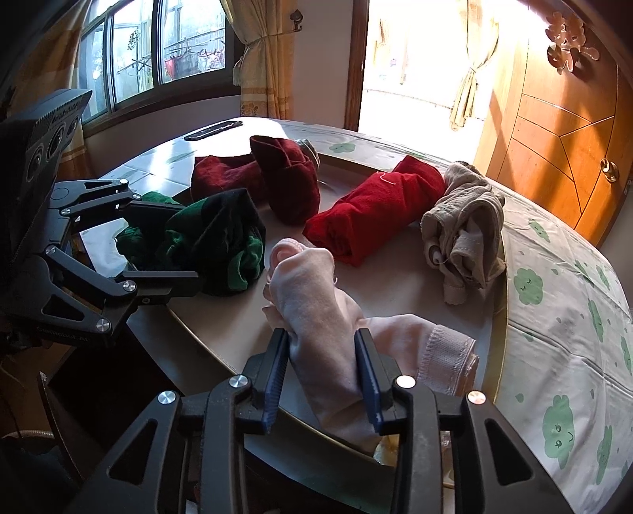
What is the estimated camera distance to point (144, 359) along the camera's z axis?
127 mm

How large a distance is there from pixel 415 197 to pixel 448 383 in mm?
158

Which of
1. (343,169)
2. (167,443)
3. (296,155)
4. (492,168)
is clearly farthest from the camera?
(492,168)

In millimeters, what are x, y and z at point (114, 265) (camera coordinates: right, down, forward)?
(-192, -11, 171)

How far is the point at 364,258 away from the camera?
0.189m

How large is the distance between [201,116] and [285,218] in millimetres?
1181

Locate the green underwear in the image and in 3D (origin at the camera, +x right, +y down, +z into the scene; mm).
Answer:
(222,236), at (-61, -26, 145)

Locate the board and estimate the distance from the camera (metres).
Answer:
[395, 284], 0.177 metres

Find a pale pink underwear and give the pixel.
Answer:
(312,284)

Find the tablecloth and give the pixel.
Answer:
(553,356)

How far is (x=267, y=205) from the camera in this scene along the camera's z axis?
0.238m

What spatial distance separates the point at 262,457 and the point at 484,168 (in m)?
1.509

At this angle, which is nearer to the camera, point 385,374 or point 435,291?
point 385,374

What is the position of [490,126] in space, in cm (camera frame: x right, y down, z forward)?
(95.6, -83.7, 91.3)

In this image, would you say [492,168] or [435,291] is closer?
[435,291]

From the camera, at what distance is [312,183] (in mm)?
204

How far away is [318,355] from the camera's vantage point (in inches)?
3.73

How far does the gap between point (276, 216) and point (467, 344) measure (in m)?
0.189

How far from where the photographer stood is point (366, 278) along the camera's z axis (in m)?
0.179

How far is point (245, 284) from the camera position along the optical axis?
0.153 meters

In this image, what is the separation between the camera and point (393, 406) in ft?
0.227
